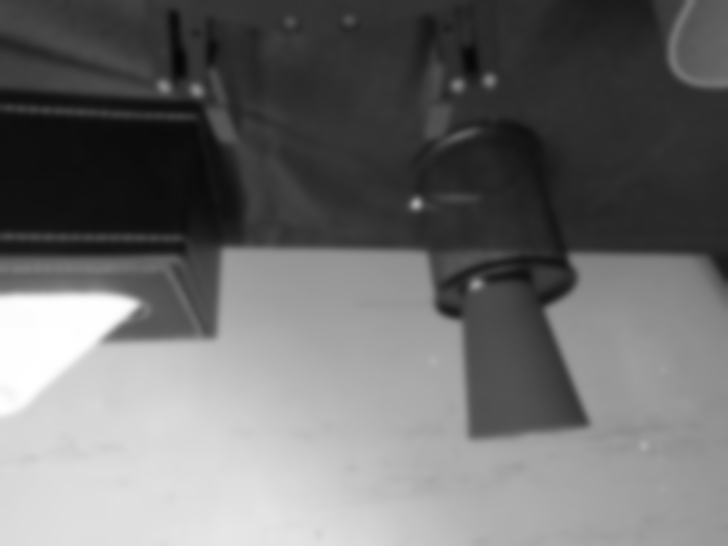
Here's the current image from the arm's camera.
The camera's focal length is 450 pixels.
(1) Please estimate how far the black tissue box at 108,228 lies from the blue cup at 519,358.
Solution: 20.6 centimeters
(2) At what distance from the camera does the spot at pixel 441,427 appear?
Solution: 62.1 centimeters
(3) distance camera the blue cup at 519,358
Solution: 22.7 centimeters
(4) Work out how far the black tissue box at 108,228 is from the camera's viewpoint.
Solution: 20.0 centimeters
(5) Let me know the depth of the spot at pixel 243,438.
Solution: 56.2 centimeters
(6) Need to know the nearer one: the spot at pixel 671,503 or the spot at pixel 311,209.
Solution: the spot at pixel 311,209
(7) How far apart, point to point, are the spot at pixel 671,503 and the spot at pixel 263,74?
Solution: 78.2 centimeters
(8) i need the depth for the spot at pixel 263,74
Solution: 22.6 centimeters
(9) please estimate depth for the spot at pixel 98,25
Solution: 19.6 centimeters
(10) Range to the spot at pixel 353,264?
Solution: 70.4 centimeters
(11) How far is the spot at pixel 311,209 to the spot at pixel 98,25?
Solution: 17.5 centimeters
